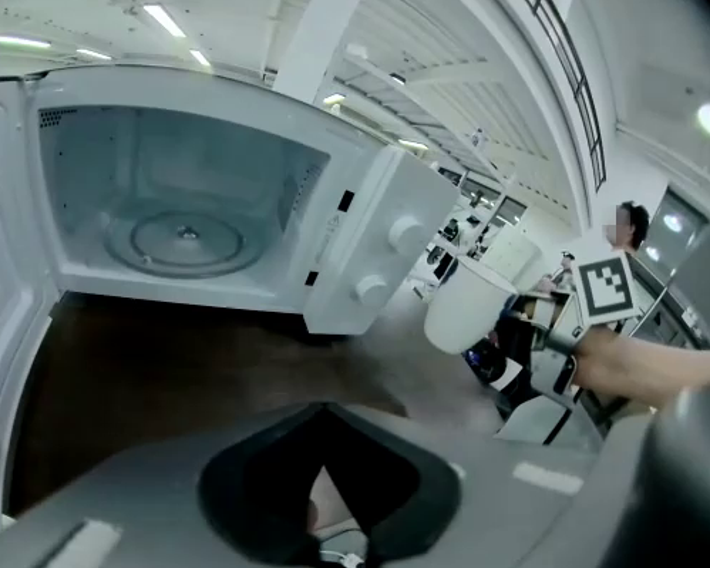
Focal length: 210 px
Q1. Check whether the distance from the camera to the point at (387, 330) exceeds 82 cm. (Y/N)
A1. N.

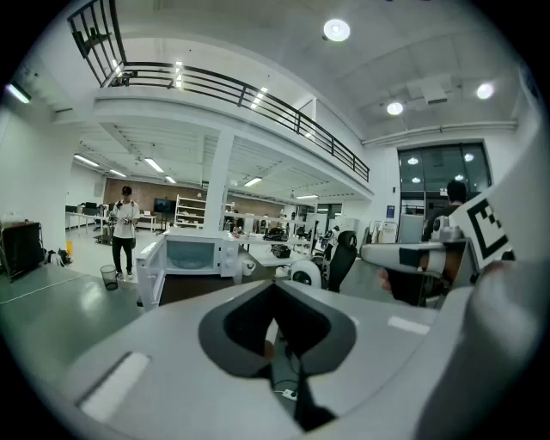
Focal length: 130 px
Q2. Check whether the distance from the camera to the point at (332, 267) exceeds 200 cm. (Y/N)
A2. N.

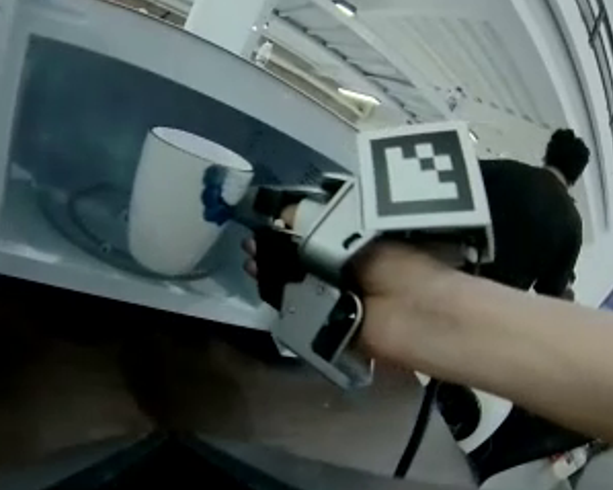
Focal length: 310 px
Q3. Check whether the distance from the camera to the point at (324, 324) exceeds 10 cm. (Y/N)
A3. Y.

